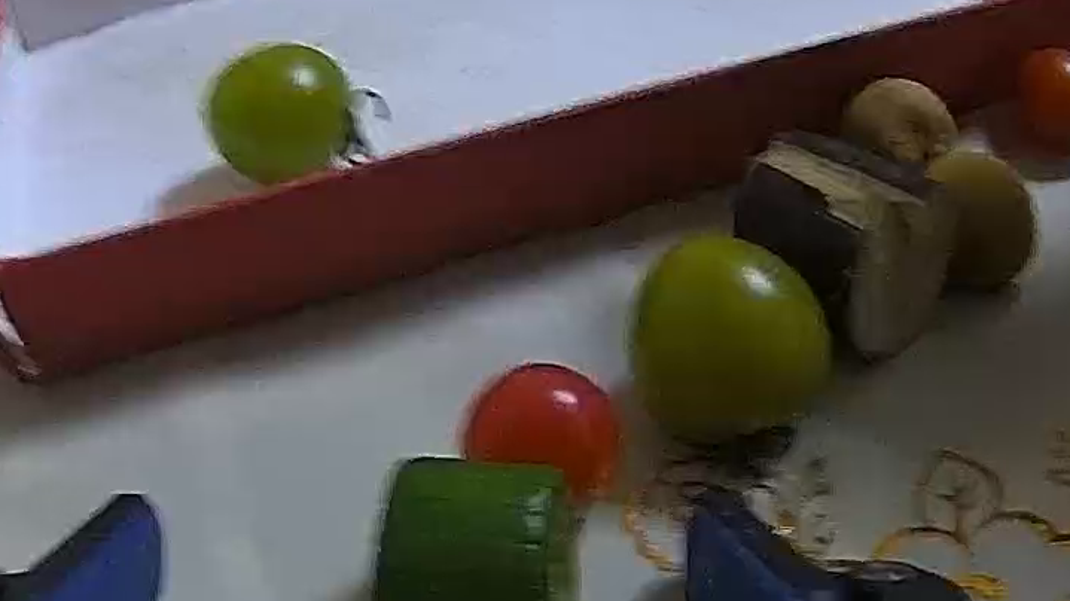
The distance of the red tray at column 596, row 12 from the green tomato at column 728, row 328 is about 17.8 cm.
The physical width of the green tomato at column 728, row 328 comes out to 3.3 cm.
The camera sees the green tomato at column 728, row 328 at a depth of 17.4 cm.
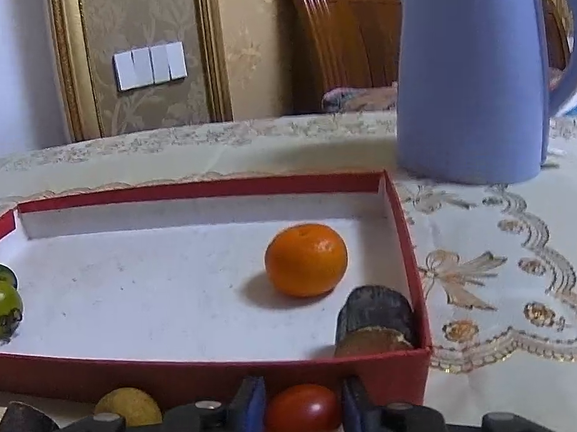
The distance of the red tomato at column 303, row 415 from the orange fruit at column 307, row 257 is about 11.6 cm.
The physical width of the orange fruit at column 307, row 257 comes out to 4.3 cm.
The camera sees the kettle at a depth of 36.3 cm.
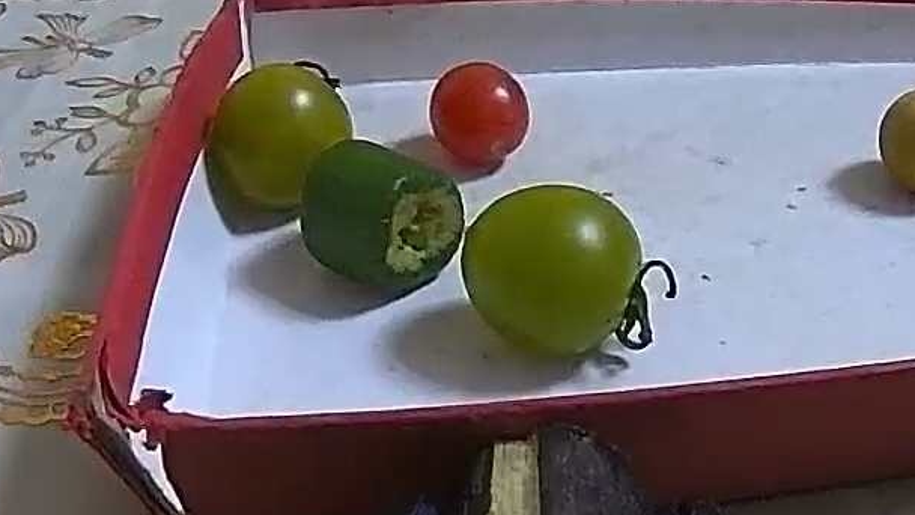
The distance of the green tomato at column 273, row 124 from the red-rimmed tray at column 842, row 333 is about 13.7 cm.
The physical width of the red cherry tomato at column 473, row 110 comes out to 2.7 cm.
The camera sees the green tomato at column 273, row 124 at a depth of 25.6 cm.
